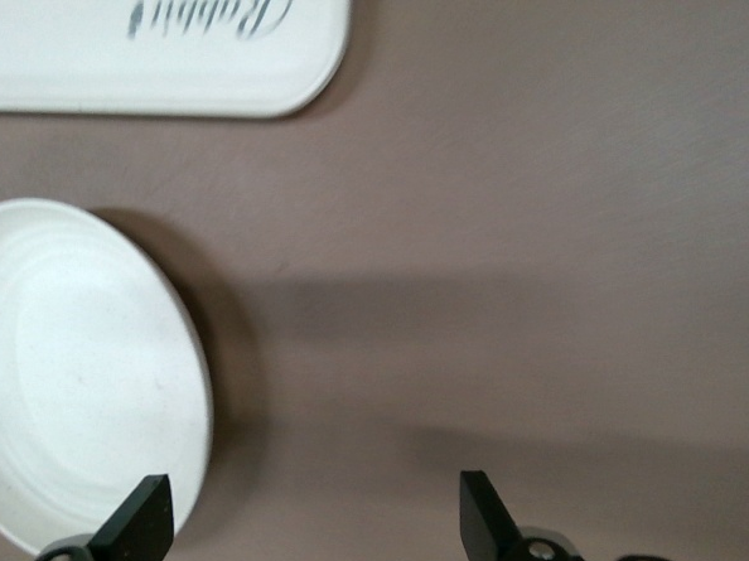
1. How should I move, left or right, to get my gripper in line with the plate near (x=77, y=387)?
left
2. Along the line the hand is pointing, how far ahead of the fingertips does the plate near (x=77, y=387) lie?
11.5 cm
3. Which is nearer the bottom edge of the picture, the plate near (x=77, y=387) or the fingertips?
the fingertips
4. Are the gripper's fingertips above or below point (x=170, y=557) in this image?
above
